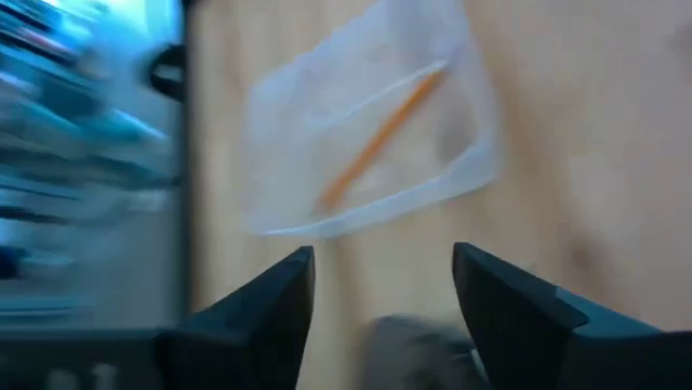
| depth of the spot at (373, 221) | 31.2cm |
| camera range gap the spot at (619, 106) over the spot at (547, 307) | 16.2cm |
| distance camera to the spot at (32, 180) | 246.4cm |
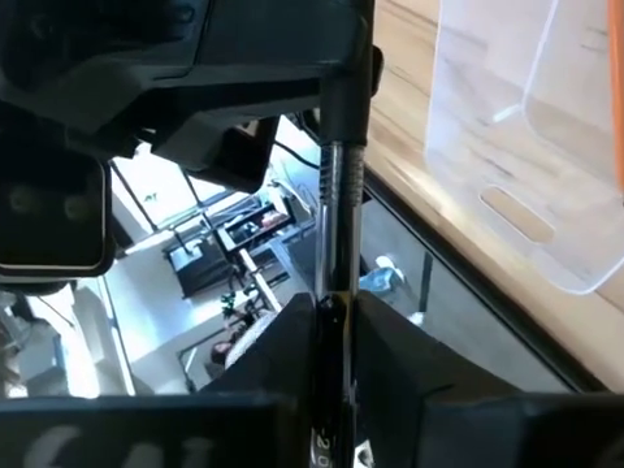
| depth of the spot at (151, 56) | 9.9cm |
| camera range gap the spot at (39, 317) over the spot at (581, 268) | 299.5cm |
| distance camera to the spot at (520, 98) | 31.9cm |
